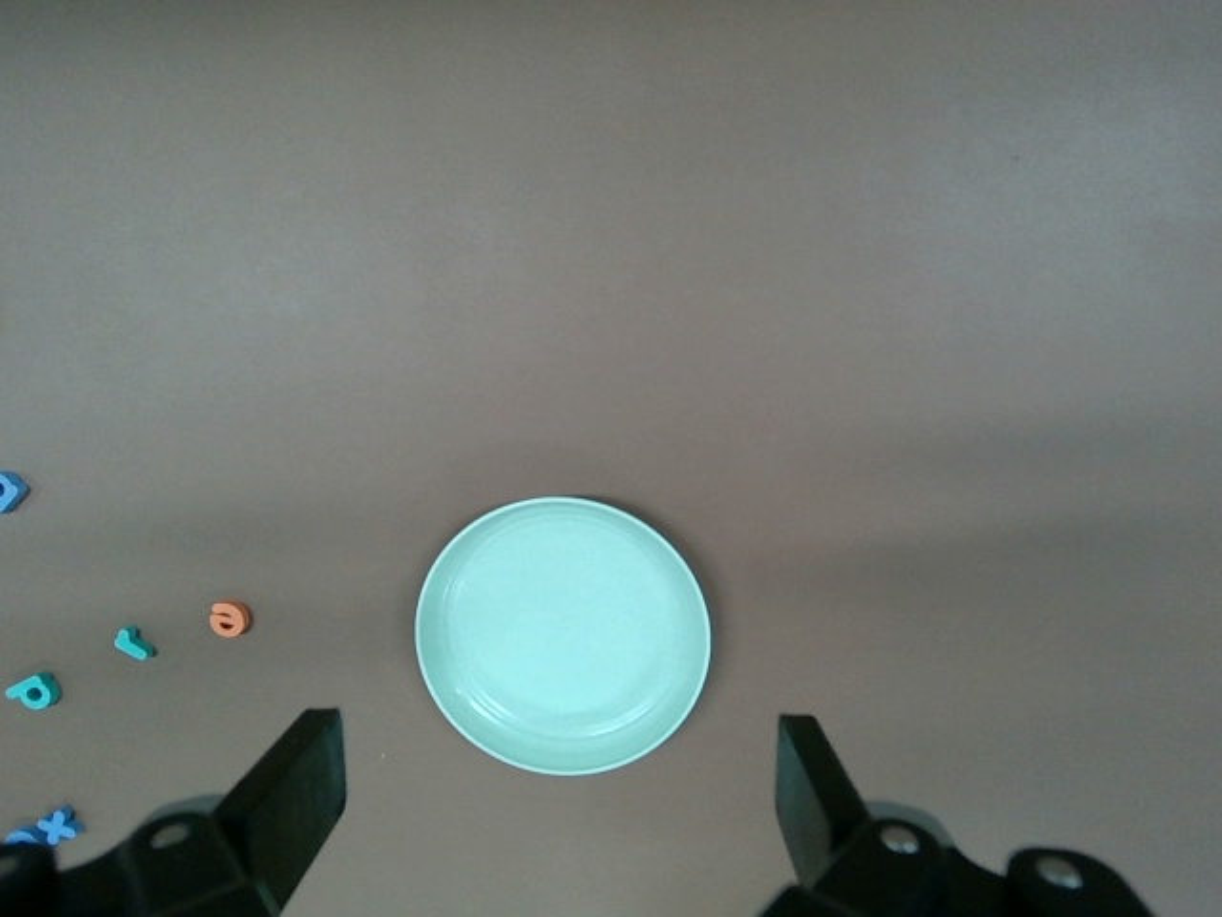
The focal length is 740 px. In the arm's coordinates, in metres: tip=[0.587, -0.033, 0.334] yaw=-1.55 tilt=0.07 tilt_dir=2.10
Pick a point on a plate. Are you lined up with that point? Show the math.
Plate: pixel (562, 616)
Spot straight below the gripper: (627, 474)
Gap right in the image ~ -0.046 m
Gap up in the image ~ -0.099 m
Image right, in the arm's axes = (cos(yaw), sin(yaw)) = (cos(-1.55), sin(-1.55)) = (0.021, -1.000)
Image up, in the arm's axes = (-sin(yaw), cos(yaw)) = (1.000, 0.021)
Move = gap right * image right + gap up * image up = -0.046 * (0.021, -1.000) + (-0.099) * (1.000, 0.021) = (-0.100, 0.044) m
Goal = tip + move = (0.587, -0.033) + (-0.100, 0.044) = (0.487, 0.011) m
Length of the move = sqrt((-0.100)**2 + 0.044**2) = 0.109 m
Lined up (within 0.02 m)? 0.109 >= 0.02, so no
